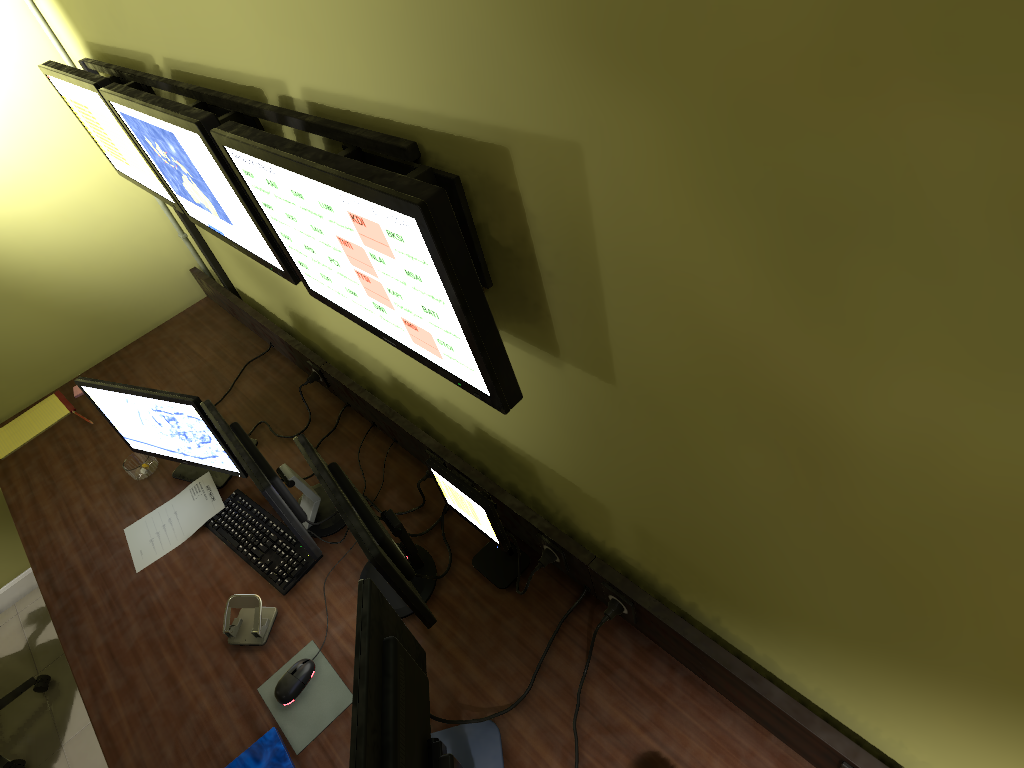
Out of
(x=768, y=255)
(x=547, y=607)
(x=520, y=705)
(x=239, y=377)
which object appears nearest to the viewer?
(x=768, y=255)

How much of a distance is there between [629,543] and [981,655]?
0.657m

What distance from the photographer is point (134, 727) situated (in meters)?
1.569

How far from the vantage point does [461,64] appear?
2.640ft

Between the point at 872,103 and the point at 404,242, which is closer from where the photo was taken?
the point at 872,103

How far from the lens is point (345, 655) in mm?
1576

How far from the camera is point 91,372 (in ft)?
9.119

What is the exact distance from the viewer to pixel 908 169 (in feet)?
1.642

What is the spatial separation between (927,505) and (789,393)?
0.179 meters

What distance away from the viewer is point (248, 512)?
1.963 metres

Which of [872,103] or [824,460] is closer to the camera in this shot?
[872,103]

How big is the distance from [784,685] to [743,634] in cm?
12.7

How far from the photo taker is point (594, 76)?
0.666m

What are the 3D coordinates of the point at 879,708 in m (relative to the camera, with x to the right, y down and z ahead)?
(0.576, 0.508, 1.033)

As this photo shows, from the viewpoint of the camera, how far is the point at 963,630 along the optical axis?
0.778 meters

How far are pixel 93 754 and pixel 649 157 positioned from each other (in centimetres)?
281.5

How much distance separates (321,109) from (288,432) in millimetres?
1301

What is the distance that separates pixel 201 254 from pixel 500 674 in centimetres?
225.8

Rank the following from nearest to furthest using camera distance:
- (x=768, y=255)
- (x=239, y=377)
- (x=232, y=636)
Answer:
1. (x=768, y=255)
2. (x=232, y=636)
3. (x=239, y=377)

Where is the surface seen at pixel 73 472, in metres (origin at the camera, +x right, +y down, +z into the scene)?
(-1.544, 0.312, 2.322)

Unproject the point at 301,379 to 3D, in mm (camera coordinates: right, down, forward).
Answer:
(-767, -16, 2403)

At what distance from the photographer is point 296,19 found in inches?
40.39

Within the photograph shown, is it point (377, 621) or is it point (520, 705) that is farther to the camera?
point (520, 705)
